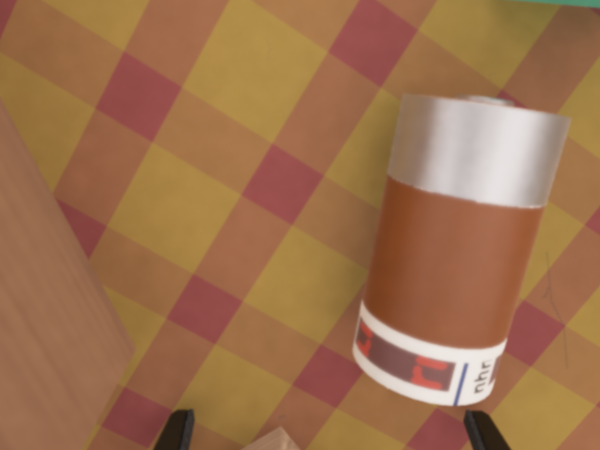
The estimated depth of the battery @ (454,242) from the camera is 3.7 inches.
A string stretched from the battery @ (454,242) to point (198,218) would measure 2.5 inches.
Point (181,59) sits 4.5 inches from the camera.
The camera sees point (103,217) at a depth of 4.8 inches.
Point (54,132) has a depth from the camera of 4.6 inches.
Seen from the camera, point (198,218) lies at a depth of 4.9 inches.
